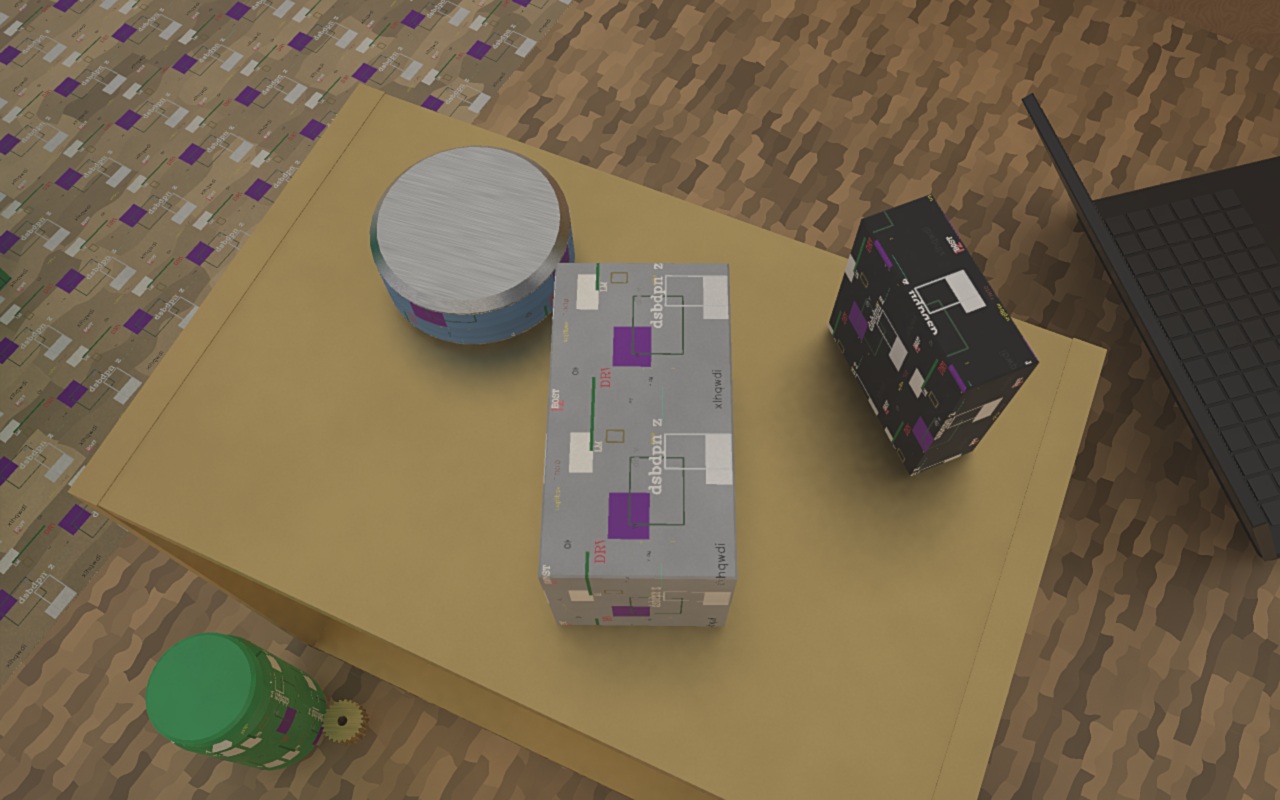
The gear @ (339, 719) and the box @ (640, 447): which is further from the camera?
the gear
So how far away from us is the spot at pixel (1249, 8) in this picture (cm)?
around 87.3 cm
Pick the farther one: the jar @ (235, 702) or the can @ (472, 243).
the jar
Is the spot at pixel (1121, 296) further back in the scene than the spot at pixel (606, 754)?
yes
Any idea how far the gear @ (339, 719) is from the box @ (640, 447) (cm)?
around 41.4 cm
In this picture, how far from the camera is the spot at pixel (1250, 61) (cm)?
around 89.3 cm
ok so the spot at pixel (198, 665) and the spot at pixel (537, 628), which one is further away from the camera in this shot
the spot at pixel (198, 665)
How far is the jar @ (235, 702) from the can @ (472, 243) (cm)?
around 30.0 cm
